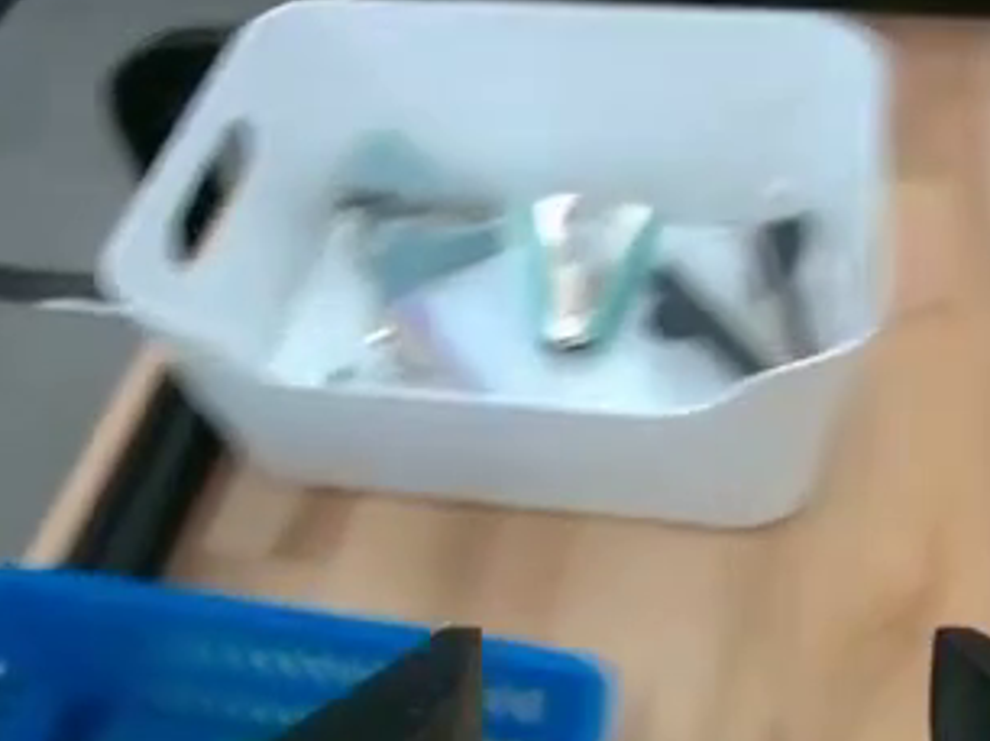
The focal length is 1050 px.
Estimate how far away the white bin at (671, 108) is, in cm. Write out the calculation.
True size ≈ 15.4 cm
Opposite edges: (484, 500), (504, 2)
Apparent size = √((504 − 484)² + (500 − 2)²) = 498 px
Distance = focal length × true size / apparent size = 1050 × 15.4 / 498 = 32.5 cm
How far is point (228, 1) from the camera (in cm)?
203.3
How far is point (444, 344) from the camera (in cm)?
33.9
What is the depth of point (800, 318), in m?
0.32
